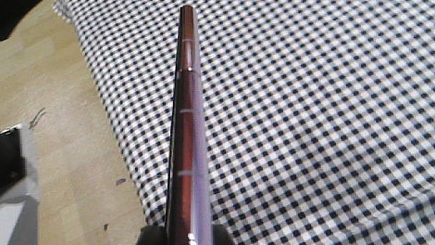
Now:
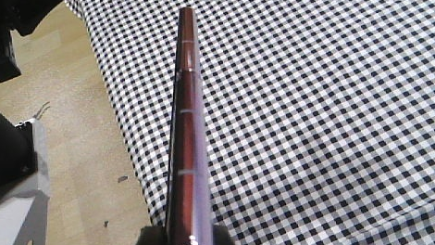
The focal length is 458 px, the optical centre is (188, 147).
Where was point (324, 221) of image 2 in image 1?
[319, 216]
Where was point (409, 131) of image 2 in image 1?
[401, 121]
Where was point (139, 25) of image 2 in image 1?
[128, 27]
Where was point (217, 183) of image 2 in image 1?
[212, 181]
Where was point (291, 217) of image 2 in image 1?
[286, 213]
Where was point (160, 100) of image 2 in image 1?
[152, 101]
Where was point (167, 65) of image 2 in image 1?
[157, 65]
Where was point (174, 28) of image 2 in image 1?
[163, 28]
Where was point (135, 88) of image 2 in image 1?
[127, 90]
